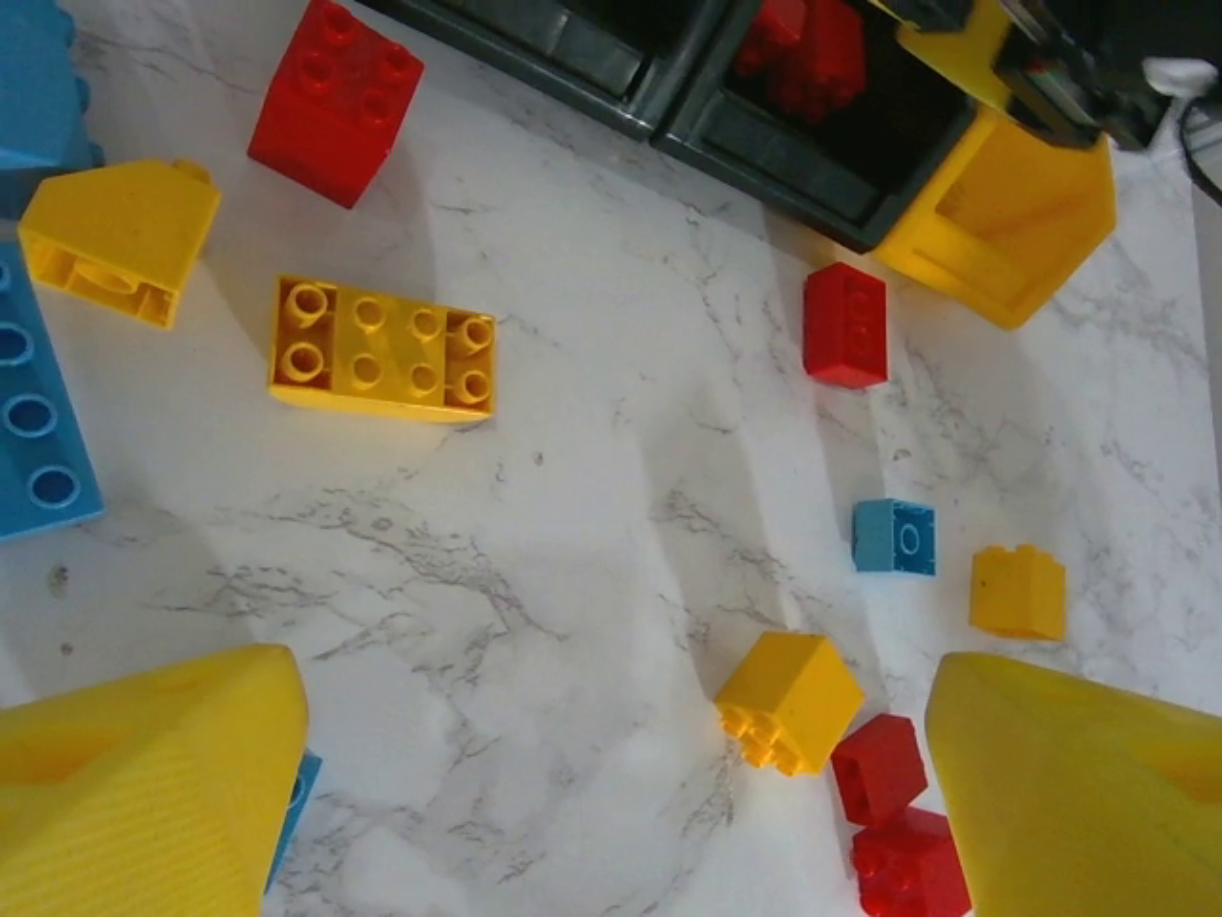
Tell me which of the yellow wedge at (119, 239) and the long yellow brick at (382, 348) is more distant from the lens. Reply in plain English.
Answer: Of the yellow wedge at (119, 239) and the long yellow brick at (382, 348), the more distant from the viewpoint is the long yellow brick.
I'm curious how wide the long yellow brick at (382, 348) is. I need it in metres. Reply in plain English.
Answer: Edge to edge, the long yellow brick at (382, 348) spans 0.033 m.
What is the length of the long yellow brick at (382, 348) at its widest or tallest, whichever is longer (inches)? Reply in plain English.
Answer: The real-world length of the long yellow brick at (382, 348) comes to approximately 2.4 in.
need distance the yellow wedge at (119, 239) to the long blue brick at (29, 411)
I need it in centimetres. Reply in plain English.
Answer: The actual distance between the yellow wedge at (119, 239) and the long blue brick at (29, 411) is close to 4.2 cm.
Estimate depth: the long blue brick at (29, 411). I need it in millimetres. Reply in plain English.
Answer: The distance between the lens and the long blue brick at (29, 411) is 161 mm.
